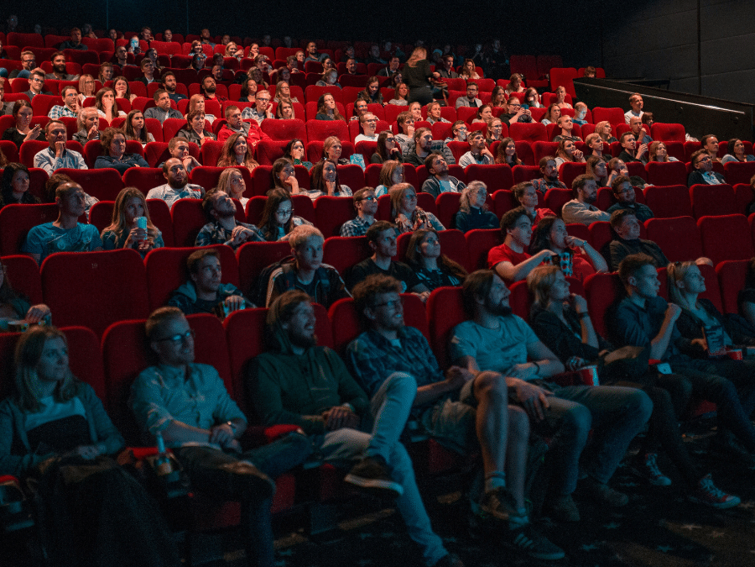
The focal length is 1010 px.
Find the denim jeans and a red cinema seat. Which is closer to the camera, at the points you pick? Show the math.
Denim jeans: pixel (604, 422), depth ≈ 416.8 cm
Red cinema seat: pixel (95, 287), depth ≈ 461.5 cm
Comparison: 416.8 < 461.5
Closer: denim jeans
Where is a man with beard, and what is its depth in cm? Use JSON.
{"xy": [450, 411], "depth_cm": 399.9}
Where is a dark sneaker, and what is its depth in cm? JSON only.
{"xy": [533, 543], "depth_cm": 365.4}
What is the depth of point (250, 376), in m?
3.978
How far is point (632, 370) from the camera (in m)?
4.400
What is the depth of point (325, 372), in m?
4.054
